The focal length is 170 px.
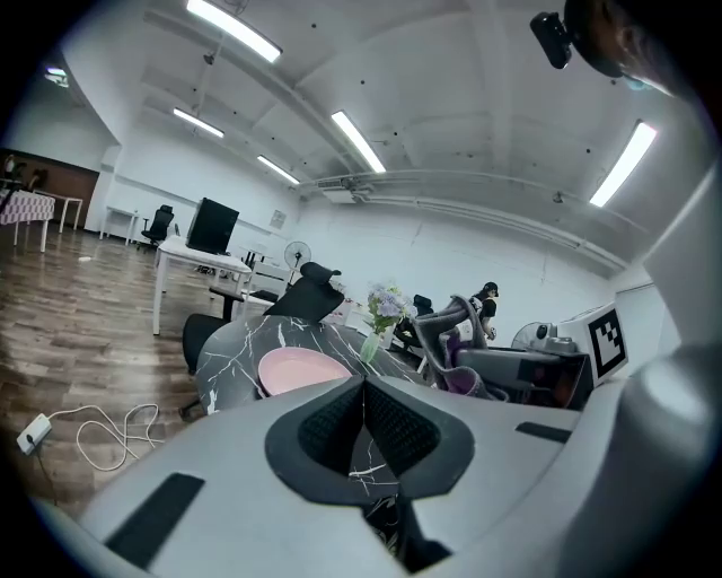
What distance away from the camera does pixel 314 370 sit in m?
0.45

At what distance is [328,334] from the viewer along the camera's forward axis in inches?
30.87

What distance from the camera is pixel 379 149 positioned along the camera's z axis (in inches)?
107.14

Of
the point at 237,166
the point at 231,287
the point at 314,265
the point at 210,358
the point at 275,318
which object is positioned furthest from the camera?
the point at 237,166

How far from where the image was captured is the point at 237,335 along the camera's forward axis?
1.487ft

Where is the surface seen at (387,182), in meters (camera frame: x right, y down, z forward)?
(0.598, -2.371, 3.323)

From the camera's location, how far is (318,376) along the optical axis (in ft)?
1.44

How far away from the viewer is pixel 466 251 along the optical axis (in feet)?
8.89

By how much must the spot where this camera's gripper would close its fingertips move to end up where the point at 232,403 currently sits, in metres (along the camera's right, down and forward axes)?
(-0.243, 0.156, 0.127)

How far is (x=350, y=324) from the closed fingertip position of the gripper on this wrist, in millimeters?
3317

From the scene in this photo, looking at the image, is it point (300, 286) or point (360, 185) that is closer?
point (300, 286)

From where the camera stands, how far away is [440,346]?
15.3 cm

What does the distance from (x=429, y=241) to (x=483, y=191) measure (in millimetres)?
1383

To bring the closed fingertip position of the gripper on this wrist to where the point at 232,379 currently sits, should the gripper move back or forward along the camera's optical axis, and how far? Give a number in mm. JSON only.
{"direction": "forward", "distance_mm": 182}

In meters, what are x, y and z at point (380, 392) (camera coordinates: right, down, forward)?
(0.012, 0.059, 0.090)

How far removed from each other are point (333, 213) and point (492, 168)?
3918 millimetres

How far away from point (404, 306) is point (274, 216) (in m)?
5.67

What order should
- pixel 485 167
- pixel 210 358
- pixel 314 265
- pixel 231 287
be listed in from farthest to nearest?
pixel 231 287
pixel 485 167
pixel 314 265
pixel 210 358

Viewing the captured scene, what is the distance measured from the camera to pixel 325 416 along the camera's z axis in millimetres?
72

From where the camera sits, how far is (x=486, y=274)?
247.0cm

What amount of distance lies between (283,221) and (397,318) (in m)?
5.76

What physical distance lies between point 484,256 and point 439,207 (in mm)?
1170

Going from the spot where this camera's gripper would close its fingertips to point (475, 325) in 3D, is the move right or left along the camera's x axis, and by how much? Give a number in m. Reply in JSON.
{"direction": "right", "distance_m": 0.112}

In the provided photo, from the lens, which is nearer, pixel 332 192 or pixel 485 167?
pixel 485 167

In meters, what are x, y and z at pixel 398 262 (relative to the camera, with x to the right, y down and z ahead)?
(0.774, -0.568, 3.332)

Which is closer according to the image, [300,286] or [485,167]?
[300,286]

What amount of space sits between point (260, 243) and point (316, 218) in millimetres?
1909
